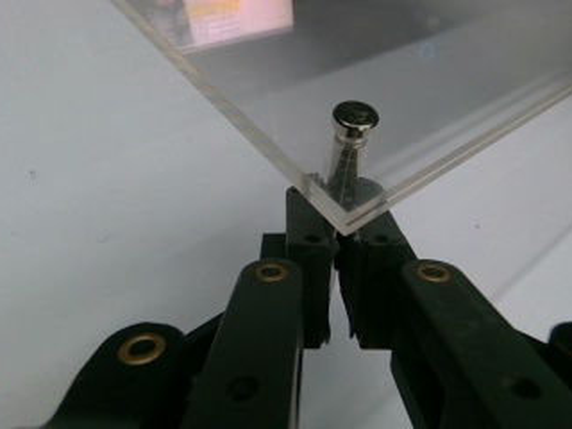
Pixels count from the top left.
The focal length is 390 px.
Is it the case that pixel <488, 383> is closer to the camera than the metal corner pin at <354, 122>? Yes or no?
Yes.
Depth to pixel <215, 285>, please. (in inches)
4.9 inches.
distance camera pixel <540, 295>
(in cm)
14.1 centimetres.
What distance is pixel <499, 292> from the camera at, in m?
0.139 metres.
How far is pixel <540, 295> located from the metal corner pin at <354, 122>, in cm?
11.0 centimetres.
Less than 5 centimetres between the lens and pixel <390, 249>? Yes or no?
No.
